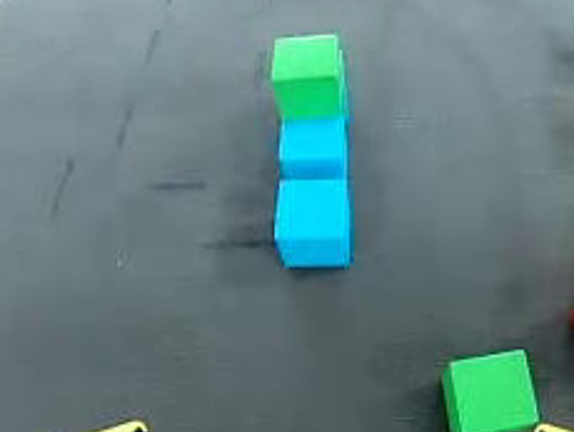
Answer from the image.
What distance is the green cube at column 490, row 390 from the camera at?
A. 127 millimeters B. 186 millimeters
B. 186 millimeters
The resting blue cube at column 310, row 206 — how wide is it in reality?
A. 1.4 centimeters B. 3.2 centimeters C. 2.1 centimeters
B. 3.2 centimeters
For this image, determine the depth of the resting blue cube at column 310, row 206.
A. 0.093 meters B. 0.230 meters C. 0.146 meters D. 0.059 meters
B. 0.230 meters
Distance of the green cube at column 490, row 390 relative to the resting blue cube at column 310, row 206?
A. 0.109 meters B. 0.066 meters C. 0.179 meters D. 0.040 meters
A. 0.109 meters
